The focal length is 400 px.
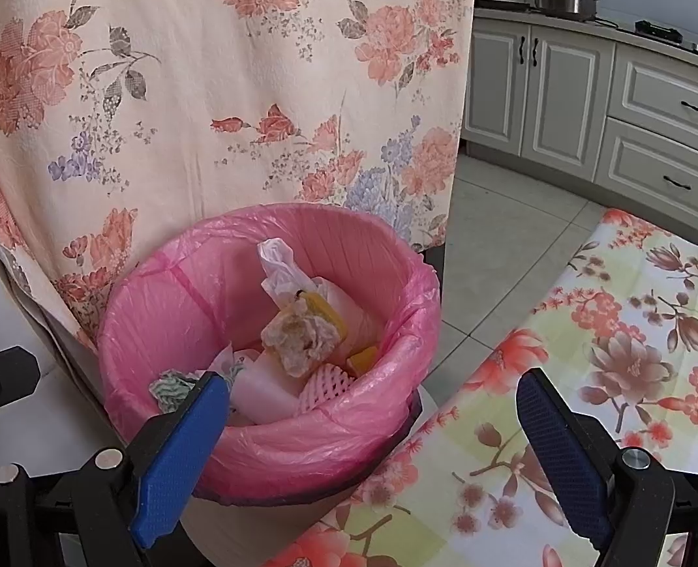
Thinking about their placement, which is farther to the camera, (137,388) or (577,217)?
(577,217)

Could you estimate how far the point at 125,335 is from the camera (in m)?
0.271

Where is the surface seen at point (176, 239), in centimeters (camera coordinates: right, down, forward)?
(-15.4, -3.8, 33.5)

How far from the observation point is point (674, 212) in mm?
1227

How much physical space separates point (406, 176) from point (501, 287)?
0.767 m

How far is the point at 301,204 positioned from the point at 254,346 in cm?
16.8

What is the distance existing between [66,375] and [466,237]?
135.8cm

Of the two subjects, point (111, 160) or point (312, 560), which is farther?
point (111, 160)

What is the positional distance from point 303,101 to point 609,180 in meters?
1.558

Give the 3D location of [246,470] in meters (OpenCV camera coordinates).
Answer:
(-0.060, 0.107, 0.208)

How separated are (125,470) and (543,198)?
71.85 inches

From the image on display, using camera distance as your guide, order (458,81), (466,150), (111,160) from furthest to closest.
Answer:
(466,150) > (458,81) > (111,160)

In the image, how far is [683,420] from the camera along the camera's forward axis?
217mm

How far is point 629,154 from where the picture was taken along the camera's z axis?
4.211 ft

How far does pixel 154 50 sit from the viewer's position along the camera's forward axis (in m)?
0.288

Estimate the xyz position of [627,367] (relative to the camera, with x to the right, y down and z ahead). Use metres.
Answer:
(0.226, 0.071, 0.266)

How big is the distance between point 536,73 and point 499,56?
19.4 cm

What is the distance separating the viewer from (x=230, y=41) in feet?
1.079

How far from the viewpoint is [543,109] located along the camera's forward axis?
1491mm

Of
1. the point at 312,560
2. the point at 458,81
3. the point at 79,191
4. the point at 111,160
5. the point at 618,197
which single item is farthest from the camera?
the point at 618,197

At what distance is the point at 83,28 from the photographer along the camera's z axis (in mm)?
225

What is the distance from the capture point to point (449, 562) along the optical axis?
189 millimetres

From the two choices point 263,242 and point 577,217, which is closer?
point 263,242
